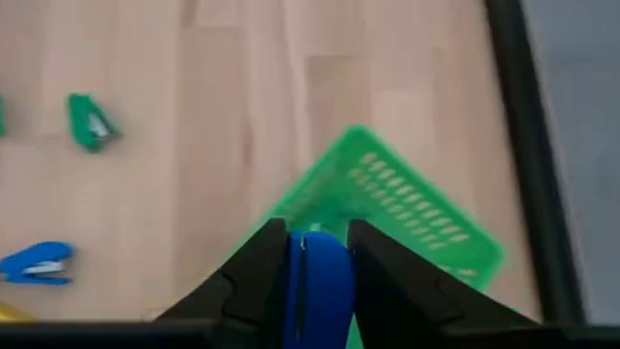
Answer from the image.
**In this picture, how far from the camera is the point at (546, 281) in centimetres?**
28.4 cm

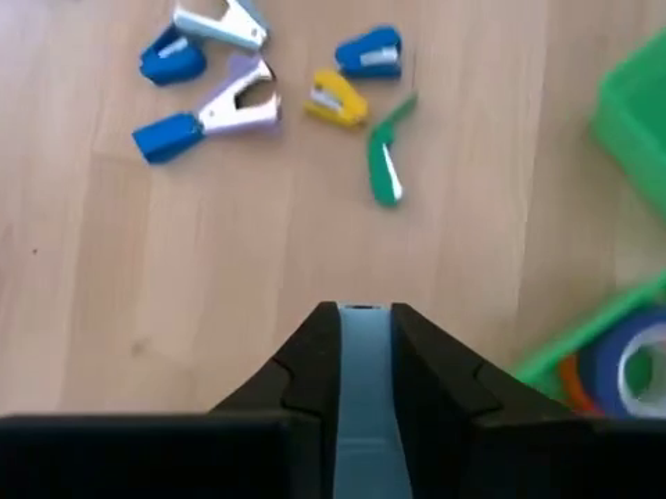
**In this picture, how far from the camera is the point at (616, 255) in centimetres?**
25.5 cm

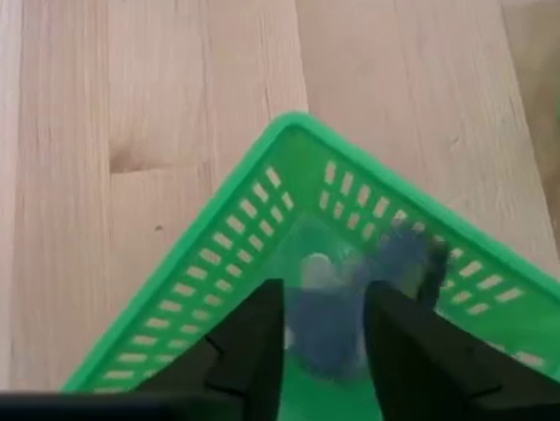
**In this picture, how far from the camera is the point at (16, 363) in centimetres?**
19.7 cm

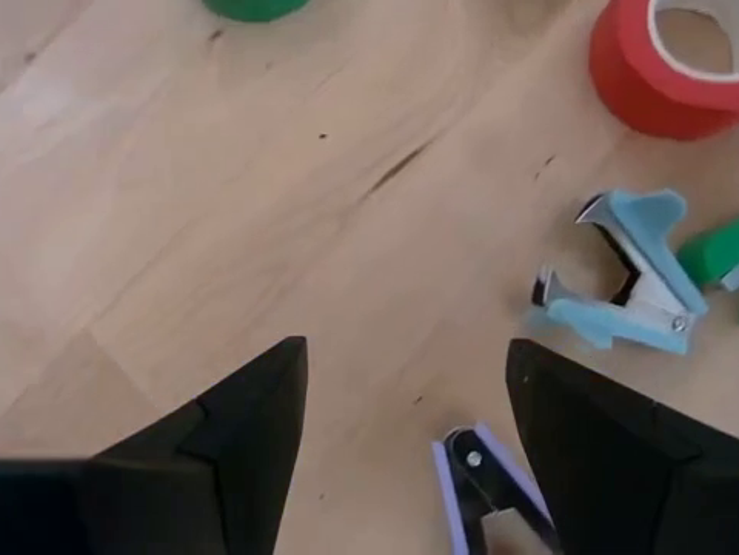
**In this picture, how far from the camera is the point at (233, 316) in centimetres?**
17.9 cm

